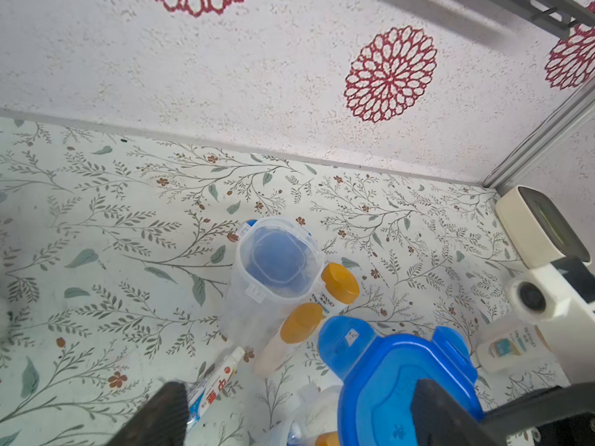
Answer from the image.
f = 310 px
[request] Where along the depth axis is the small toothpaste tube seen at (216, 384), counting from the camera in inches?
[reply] Approx. 12.4 inches.
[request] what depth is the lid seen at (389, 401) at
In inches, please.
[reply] Approx. 6.0 inches.
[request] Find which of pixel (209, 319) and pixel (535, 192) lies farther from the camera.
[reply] Pixel (535, 192).
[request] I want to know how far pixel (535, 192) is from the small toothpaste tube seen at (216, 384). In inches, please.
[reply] Approx. 31.7 inches.
